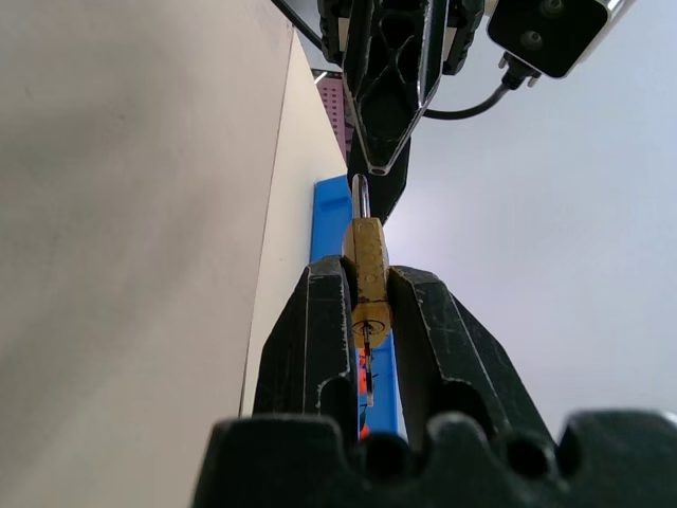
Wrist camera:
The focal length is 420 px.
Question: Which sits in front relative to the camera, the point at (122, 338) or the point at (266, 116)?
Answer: the point at (122, 338)

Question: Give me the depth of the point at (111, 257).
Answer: approximately 20.0 centimetres

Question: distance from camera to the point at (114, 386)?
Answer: approximately 18.9 centimetres

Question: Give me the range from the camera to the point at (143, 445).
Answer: approximately 20.0 centimetres

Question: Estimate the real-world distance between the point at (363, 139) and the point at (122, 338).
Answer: approximately 15.4 centimetres

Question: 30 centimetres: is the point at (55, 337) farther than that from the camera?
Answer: no

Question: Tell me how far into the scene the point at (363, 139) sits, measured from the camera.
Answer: approximately 12.0 centimetres

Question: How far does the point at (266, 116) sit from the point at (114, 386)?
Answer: approximately 32.0 centimetres

